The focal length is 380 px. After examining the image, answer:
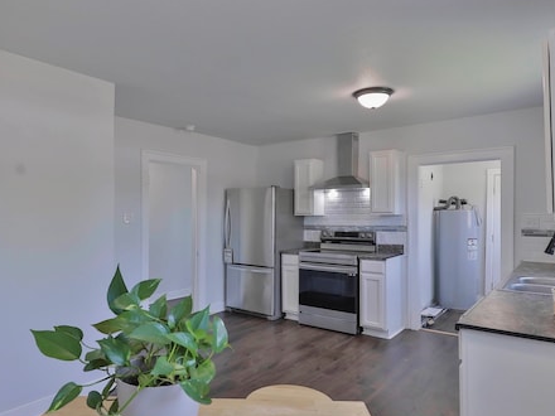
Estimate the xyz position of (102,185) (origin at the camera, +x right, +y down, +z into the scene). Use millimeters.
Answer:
(-1276, -161, 2708)

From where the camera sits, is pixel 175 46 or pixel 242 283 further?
pixel 242 283

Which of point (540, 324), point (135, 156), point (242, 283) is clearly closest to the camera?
point (540, 324)

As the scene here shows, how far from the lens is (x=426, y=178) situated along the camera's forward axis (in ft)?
16.5

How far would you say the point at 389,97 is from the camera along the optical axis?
133 inches

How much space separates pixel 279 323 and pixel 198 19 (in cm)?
363

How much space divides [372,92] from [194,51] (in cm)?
148

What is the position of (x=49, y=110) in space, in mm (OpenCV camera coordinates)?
(-1505, -645, 2436)

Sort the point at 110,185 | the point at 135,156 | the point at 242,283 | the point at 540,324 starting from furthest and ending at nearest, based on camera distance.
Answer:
1. the point at 242,283
2. the point at 135,156
3. the point at 110,185
4. the point at 540,324

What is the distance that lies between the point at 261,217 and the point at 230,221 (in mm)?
485

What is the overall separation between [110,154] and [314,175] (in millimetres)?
2876

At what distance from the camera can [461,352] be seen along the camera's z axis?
171cm

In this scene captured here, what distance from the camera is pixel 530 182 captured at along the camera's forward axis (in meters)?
3.91

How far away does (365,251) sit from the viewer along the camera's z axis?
4.74 m

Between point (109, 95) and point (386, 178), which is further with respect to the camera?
point (386, 178)

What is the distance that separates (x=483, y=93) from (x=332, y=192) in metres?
2.15

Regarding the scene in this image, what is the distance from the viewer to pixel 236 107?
11.9 ft

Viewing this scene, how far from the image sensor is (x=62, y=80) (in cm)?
252

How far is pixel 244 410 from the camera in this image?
1014 millimetres

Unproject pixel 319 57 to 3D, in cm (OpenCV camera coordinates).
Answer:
(26, -97, 250)

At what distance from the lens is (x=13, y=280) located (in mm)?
2226

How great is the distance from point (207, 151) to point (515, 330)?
13.1 ft

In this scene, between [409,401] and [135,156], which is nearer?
[409,401]
